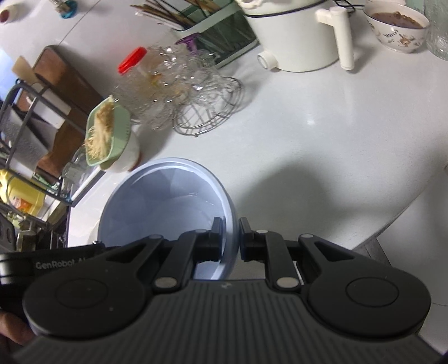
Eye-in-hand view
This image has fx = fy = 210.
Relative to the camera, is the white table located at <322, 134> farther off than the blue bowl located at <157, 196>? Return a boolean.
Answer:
True
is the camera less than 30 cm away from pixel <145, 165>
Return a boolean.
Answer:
True
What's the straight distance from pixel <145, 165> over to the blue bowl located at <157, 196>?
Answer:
The actual distance between pixel <145, 165> and the blue bowl located at <157, 196> is close to 32 mm.
